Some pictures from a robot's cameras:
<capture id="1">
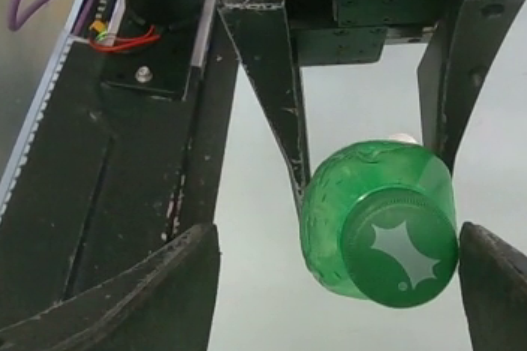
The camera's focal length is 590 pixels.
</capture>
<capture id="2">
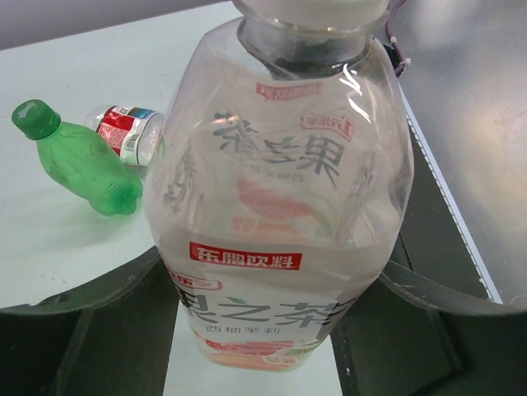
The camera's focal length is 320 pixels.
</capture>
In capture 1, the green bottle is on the right.
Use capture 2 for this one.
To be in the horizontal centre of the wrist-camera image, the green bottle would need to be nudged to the right.
